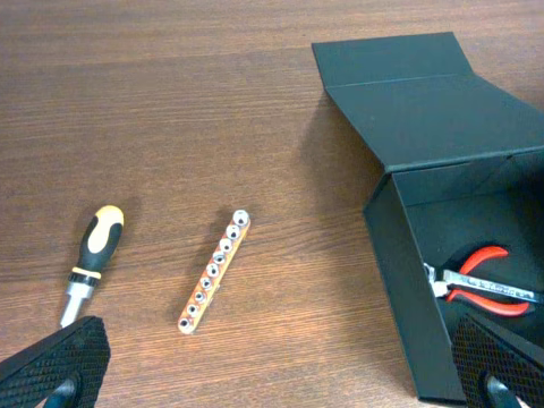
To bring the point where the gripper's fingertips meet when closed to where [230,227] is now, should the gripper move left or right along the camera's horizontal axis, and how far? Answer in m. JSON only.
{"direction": "left", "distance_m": 0.040}

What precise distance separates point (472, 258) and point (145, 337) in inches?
12.25

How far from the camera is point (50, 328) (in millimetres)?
322

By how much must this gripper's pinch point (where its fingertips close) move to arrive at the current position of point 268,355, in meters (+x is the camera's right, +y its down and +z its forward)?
(-0.005, 0.097, 0.223)

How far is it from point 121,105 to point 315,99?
0.743 ft

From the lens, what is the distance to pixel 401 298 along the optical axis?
1.036 feet

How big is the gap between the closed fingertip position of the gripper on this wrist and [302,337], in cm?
24.6

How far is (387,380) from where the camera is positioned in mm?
312

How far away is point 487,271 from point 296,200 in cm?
20.3

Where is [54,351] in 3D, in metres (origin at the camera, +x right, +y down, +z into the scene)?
(-0.044, 0.030, 0.076)

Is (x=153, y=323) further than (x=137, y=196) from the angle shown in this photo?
No

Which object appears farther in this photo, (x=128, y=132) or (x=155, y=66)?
(x=155, y=66)

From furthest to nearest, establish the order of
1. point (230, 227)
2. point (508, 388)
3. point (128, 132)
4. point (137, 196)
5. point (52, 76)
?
point (52, 76), point (128, 132), point (137, 196), point (230, 227), point (508, 388)

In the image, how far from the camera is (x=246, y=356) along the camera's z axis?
0.32 metres

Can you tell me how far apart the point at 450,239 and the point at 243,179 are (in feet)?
0.73

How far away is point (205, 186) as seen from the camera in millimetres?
387

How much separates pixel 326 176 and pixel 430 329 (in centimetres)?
18.5

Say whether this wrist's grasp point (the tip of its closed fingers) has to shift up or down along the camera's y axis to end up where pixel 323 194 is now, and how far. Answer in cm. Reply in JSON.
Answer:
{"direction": "up", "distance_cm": 4.4}

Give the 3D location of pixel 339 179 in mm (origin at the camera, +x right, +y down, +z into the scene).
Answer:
(73, -26, 396)

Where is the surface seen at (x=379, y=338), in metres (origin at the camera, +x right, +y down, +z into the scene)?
(0.096, 0.121, 0.327)

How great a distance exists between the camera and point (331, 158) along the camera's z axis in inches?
16.02

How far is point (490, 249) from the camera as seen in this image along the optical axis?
13.97 inches

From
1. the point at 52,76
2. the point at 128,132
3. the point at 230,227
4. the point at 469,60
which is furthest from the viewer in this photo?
the point at 469,60

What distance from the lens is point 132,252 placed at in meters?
0.35

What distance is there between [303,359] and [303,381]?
0.02m

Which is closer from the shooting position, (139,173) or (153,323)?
(153,323)

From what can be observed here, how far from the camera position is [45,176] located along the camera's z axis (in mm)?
386
